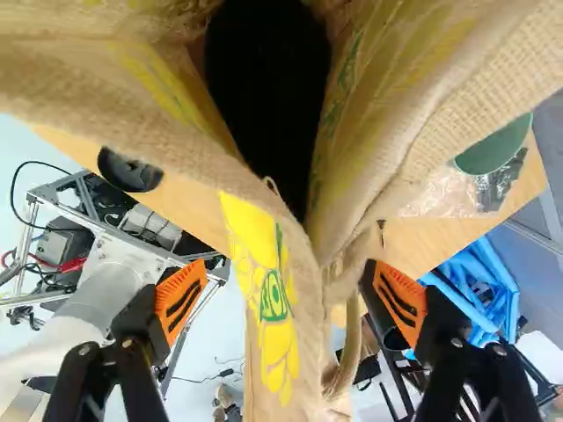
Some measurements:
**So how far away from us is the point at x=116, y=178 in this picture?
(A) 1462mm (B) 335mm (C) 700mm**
B

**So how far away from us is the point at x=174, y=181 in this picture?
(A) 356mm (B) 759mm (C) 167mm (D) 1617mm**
A

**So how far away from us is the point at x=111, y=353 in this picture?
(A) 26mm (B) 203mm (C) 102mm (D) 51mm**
C

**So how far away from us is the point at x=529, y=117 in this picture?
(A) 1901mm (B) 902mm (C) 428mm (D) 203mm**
D

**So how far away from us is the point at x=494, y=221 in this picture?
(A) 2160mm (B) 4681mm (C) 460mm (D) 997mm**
C

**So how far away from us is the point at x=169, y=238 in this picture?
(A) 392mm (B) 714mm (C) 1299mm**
B

